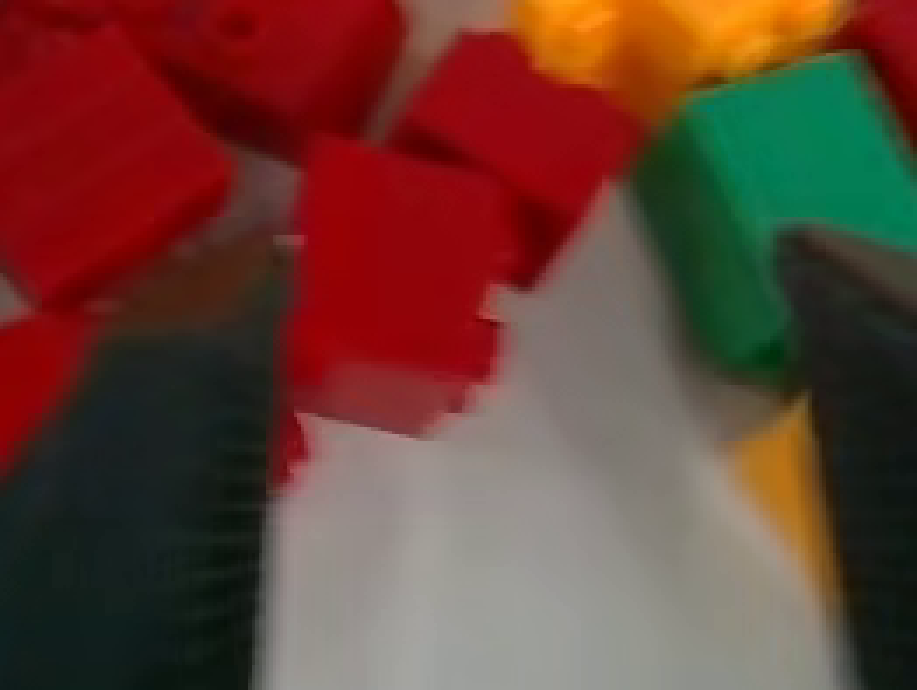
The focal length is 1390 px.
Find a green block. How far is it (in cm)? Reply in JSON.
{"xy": [796, 145], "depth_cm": 20.4}
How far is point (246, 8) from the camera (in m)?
0.204
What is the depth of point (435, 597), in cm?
19.2
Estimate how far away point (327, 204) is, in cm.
18.7
